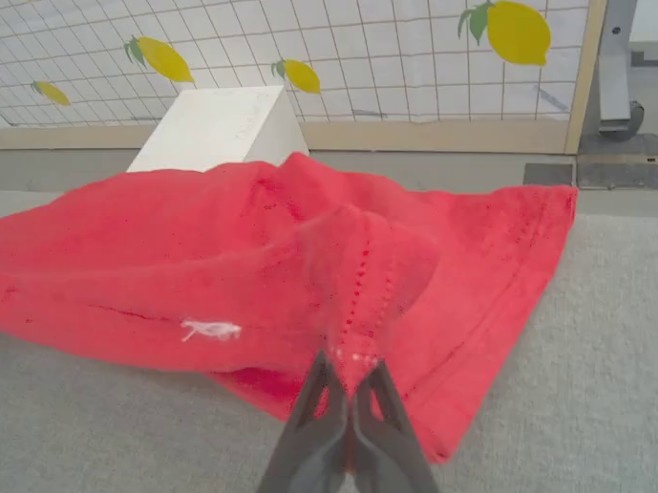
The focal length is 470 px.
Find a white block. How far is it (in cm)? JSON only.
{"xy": [227, 125], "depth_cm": 81.2}
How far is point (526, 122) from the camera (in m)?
0.74
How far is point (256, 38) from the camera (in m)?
0.76
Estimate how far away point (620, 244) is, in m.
0.26
